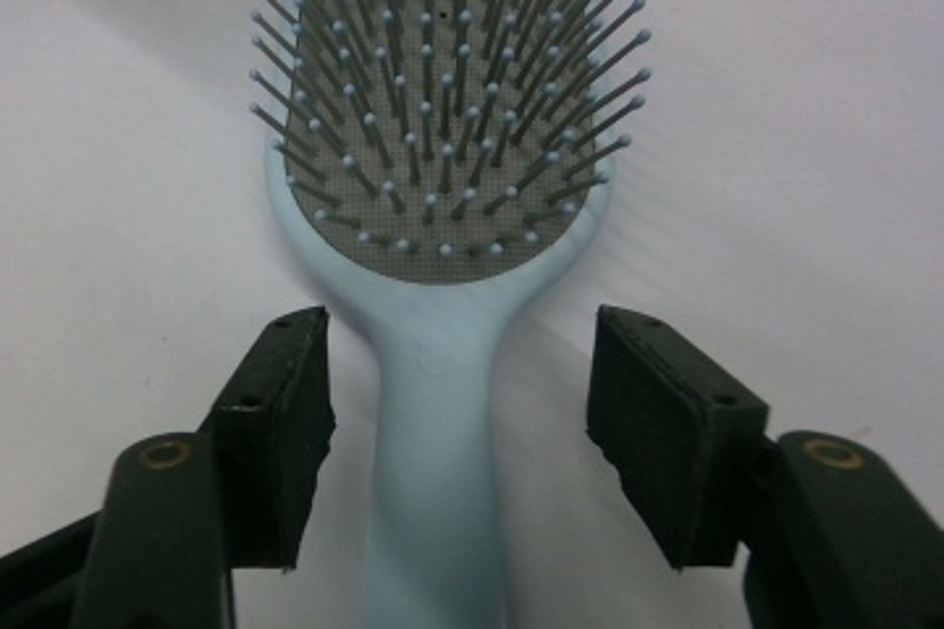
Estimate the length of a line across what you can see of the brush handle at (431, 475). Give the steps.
Physical span ≈ 1.9 cm
Opposite edges: (376, 475), (494, 475)
Span in pixels = 494 - 376 = 118 px
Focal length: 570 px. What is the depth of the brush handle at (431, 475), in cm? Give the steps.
Depth = focal length * physical span / span in pixels = 570 * 1.9 / 118 = 9.2 cm
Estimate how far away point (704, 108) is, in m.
0.135
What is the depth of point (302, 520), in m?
0.078
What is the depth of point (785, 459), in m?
0.062
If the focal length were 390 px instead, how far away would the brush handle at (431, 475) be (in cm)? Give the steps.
Depth = focal length * physical span / span in pixels = 390 * 1.9 / 118 = 6.3 cm
